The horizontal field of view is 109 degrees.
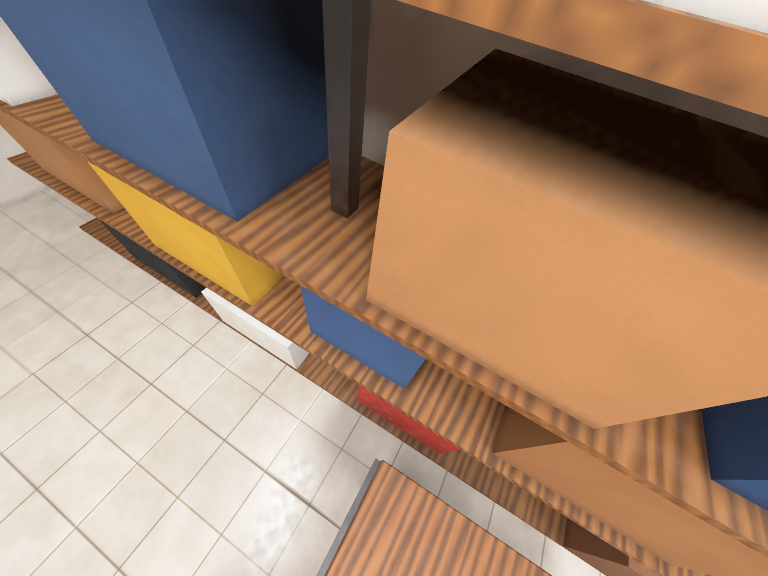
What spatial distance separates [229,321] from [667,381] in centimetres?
173.7

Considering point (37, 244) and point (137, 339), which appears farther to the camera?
point (37, 244)

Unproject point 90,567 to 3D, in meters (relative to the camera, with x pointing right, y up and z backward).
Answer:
(-1.330, -1.267, -1.252)

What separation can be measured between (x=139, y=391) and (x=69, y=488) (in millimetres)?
486

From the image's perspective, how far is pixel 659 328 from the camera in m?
0.344

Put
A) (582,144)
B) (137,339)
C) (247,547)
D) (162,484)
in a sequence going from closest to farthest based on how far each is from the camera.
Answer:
(582,144) → (247,547) → (162,484) → (137,339)

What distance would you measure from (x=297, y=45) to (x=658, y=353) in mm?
926

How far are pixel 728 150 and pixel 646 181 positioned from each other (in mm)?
252

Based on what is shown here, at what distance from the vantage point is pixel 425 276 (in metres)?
0.498

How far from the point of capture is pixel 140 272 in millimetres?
2114

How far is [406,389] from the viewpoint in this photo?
107.5 cm

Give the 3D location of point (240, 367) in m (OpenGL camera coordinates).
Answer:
(-0.945, -0.523, -1.817)

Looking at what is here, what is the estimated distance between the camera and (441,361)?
0.608 meters

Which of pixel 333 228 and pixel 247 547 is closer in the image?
pixel 333 228

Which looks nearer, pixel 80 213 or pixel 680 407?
pixel 680 407

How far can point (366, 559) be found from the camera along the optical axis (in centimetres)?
81.4

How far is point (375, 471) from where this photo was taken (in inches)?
38.12

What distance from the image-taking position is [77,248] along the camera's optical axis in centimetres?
216.2

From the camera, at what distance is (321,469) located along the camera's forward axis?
1.564 m

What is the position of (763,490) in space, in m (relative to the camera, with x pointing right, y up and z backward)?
(0.672, -0.359, -0.489)

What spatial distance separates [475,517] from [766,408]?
1.472 metres

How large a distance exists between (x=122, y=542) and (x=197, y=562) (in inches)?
14.57

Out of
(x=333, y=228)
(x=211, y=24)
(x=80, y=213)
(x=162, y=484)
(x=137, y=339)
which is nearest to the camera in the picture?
(x=211, y=24)
